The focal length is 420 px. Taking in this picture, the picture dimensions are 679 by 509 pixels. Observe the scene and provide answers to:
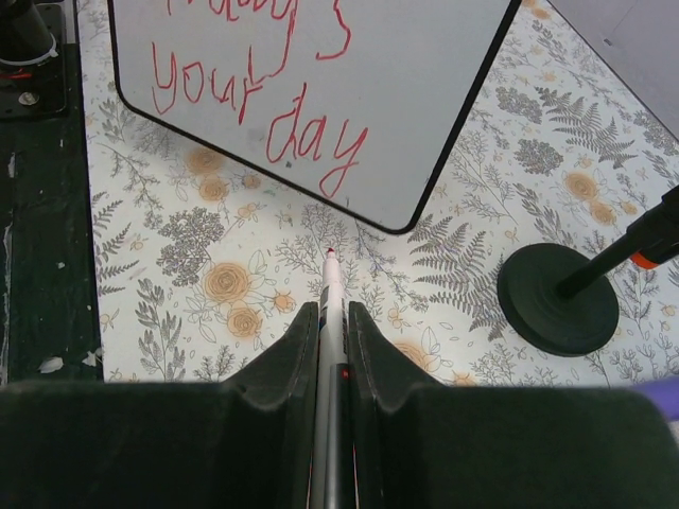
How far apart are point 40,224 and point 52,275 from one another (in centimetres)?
5.8

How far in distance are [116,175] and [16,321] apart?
16.2 cm

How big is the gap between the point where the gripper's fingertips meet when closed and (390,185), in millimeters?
183

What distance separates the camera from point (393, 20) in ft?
0.86

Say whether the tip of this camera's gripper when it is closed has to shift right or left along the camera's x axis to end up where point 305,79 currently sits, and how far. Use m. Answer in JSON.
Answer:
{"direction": "left", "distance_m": 0.023}

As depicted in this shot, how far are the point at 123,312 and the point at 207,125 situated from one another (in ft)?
0.56

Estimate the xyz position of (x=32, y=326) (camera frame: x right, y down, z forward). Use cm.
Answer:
(-25.3, 5.5, 33.9)

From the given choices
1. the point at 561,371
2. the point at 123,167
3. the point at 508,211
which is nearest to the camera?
the point at 561,371

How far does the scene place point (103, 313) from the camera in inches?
13.71

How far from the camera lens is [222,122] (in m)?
0.34

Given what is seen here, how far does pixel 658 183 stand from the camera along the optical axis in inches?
19.60

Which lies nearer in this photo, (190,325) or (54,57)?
(190,325)

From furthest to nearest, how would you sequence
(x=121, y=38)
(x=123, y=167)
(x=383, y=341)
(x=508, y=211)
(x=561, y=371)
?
(x=508, y=211) > (x=123, y=167) > (x=561, y=371) > (x=121, y=38) > (x=383, y=341)

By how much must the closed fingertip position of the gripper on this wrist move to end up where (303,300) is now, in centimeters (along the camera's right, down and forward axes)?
(-3.1, 1.8, 22.5)

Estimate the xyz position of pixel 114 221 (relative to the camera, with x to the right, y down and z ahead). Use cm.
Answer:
(-21.4, -3.6, 39.2)

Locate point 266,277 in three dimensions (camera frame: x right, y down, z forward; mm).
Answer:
(-67, 16, 382)

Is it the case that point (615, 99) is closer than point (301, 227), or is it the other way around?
point (301, 227)

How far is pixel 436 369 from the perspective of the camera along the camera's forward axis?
14.05 inches

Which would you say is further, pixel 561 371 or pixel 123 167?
pixel 123 167

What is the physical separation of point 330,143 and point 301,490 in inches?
10.64

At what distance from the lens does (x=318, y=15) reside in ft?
0.90

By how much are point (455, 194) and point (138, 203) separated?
0.33m

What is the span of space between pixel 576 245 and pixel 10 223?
1.831ft

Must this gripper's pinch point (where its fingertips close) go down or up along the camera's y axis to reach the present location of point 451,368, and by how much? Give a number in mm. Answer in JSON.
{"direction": "down", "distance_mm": 75}

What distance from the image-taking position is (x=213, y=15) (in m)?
0.30

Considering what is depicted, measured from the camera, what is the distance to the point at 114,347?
33.6cm

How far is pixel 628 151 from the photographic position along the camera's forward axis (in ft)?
1.71
